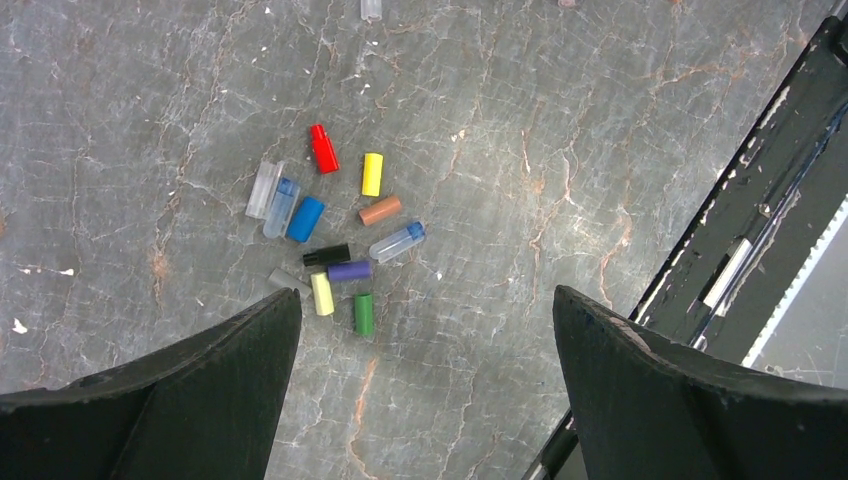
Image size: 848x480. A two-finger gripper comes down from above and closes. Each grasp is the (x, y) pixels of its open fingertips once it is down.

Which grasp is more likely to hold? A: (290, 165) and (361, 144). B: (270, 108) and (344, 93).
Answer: A

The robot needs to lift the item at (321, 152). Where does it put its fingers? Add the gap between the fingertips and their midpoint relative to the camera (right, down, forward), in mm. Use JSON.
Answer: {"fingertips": [[300, 158], [348, 143]], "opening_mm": 35, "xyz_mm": [-76, -65, 311]}

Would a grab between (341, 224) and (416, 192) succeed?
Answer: Yes

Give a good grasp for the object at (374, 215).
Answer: [[343, 229], [417, 192]]

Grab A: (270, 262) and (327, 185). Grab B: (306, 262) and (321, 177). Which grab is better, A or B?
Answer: A

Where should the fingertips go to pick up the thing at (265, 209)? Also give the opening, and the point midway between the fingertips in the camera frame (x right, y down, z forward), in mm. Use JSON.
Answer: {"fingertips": [[228, 236], [348, 192]], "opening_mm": 89, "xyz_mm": [-101, -20, 310]}

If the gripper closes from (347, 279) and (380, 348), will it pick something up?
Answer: No

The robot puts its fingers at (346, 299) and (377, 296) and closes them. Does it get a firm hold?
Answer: Yes

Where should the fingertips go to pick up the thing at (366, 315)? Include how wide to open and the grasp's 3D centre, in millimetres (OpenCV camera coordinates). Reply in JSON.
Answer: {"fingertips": [[348, 349], [380, 278]], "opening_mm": 59, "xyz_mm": [-50, 55, 326]}

